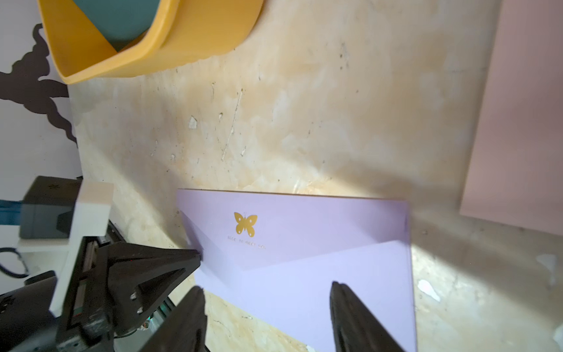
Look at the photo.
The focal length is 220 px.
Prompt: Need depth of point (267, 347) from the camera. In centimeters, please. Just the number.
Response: 20

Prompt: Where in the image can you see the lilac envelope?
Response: (301, 254)

